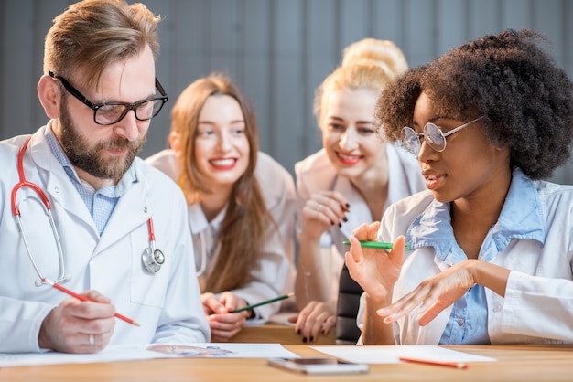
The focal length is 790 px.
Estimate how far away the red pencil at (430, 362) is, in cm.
160.9
